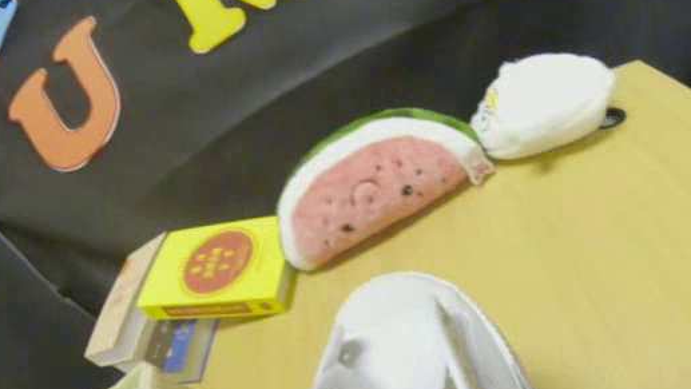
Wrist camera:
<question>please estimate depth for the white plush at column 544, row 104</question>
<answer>About 46.3 cm</answer>
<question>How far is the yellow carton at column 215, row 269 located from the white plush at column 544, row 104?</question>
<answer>About 52.3 cm</answer>
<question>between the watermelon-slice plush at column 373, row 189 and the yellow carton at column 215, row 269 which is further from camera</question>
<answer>The yellow carton</answer>
